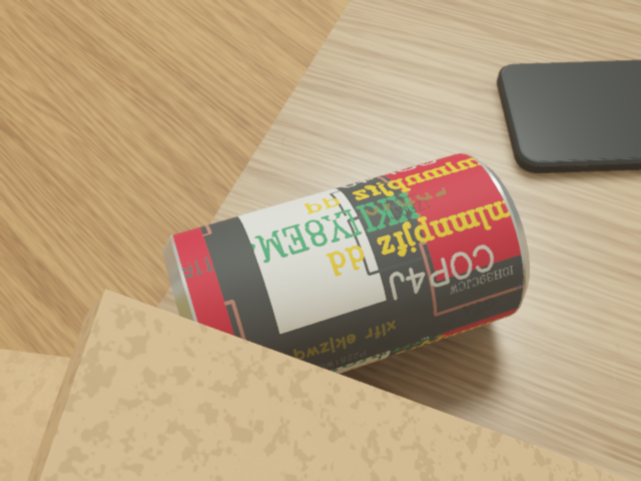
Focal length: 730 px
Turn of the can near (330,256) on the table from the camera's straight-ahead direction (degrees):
71
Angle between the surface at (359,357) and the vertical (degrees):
1
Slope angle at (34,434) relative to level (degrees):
0
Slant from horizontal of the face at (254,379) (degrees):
31
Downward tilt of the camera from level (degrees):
56
